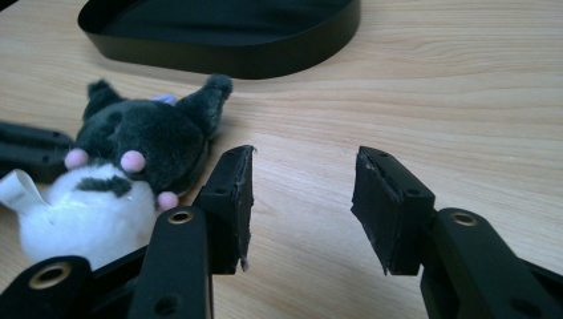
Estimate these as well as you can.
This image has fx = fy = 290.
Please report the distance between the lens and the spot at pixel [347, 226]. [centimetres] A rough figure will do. 14 cm
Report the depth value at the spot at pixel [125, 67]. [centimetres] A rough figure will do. 27 cm
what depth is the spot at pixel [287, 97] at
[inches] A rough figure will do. 8 in
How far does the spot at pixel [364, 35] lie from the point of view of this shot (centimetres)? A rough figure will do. 23 cm
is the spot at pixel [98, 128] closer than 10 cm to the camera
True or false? False
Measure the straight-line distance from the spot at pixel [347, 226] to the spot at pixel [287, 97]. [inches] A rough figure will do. 4 in
